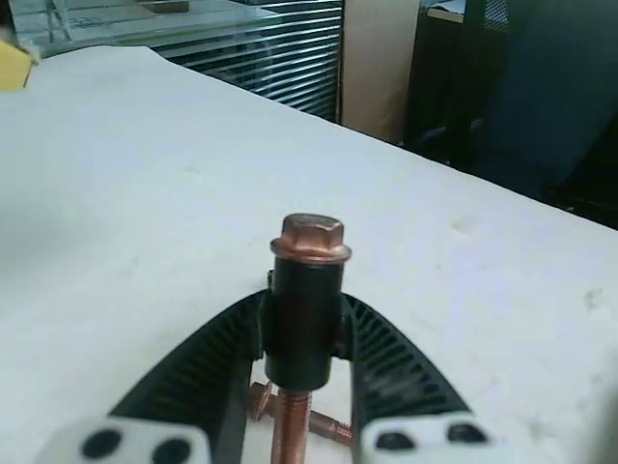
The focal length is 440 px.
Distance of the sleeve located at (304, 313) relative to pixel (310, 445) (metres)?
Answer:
Approx. 0.122m
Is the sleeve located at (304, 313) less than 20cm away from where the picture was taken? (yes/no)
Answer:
Yes
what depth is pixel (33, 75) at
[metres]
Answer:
Approx. 0.554m
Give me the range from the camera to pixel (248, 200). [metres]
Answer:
Approx. 0.373m
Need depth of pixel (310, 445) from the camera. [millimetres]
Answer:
Approx. 210mm
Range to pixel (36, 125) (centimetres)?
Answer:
Approx. 44.9cm
